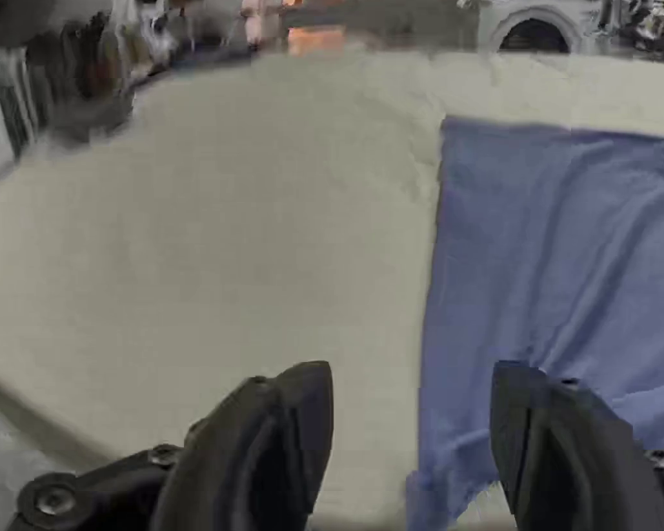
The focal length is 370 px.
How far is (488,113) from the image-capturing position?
0.437m

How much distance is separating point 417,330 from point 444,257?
0.230ft

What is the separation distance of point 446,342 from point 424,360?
0.020 m

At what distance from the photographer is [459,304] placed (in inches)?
10.32

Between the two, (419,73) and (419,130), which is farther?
(419,73)

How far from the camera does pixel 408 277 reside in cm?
30.5

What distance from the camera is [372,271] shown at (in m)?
0.334

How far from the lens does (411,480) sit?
201mm

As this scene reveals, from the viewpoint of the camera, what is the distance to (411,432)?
0.220 meters

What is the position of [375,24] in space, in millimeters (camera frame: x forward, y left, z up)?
(1232, -141, 945)

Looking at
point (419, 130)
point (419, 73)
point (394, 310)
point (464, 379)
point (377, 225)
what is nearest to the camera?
point (464, 379)

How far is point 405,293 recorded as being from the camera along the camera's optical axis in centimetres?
29.5

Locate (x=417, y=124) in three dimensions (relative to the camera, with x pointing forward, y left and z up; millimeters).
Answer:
(485, -118, 201)

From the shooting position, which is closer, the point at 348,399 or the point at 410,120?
the point at 348,399

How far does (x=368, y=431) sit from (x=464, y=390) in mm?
70

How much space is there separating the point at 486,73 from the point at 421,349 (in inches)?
20.33

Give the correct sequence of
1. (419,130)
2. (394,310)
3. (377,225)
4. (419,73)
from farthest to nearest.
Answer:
(419,73) > (419,130) > (377,225) > (394,310)

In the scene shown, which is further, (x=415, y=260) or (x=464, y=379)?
(x=415, y=260)

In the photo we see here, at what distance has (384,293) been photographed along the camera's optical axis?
12.17 inches

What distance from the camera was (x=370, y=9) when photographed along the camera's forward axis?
45.70 inches

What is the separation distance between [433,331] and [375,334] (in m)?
0.048

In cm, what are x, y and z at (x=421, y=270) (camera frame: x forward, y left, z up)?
(30.2, -7.4, -0.5)

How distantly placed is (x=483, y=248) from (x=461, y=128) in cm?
20.3
